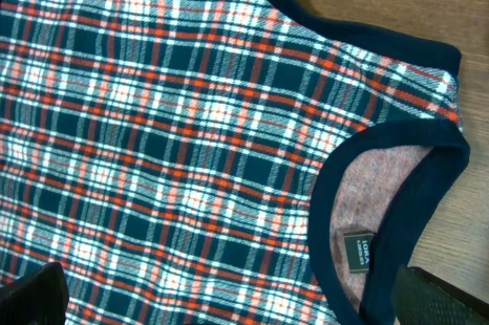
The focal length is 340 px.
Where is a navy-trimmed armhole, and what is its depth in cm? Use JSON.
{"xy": [431, 132], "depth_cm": 21.8}
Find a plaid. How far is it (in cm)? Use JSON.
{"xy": [144, 120], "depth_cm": 28.4}
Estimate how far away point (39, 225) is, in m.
0.31
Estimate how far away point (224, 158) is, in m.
0.27
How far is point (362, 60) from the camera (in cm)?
23.6
